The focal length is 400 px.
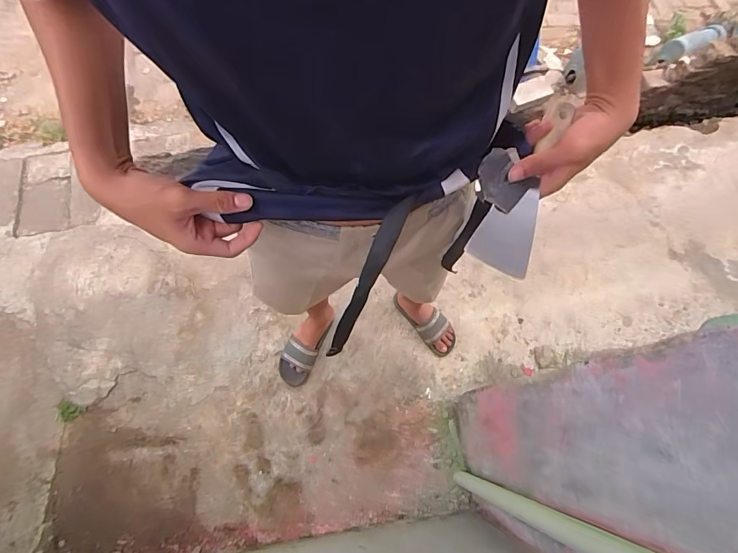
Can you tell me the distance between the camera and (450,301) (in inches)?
58.91

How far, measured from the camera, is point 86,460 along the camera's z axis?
4.273 ft

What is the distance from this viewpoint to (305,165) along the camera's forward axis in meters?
0.358

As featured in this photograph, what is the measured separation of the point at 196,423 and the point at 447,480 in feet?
2.801

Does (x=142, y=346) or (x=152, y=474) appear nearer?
(x=152, y=474)

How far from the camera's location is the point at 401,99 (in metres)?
0.302

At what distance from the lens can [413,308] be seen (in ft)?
4.450

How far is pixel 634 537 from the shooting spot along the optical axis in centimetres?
52.7

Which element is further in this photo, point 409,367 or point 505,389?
point 409,367

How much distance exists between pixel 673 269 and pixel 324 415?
1499 millimetres

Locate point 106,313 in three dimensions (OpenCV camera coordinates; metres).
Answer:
(-0.968, 0.138, 1.475)

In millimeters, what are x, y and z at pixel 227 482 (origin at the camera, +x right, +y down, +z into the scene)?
(-457, 667, 1293)

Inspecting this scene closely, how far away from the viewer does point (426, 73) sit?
27.8 centimetres

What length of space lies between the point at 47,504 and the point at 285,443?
0.758 meters

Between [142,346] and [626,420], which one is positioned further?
[142,346]

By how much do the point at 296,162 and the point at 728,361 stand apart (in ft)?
1.431

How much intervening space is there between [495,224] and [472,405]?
34.23 inches

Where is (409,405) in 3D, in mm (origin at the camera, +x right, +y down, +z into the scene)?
(138, 444, 1378)

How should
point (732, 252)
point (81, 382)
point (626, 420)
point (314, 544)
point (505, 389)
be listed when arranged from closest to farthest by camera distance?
1. point (626, 420)
2. point (505, 389)
3. point (314, 544)
4. point (81, 382)
5. point (732, 252)

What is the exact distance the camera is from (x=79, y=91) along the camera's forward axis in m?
0.348

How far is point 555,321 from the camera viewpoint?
151.1cm

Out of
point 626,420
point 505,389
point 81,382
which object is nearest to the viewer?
point 626,420

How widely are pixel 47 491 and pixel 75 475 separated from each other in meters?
0.091
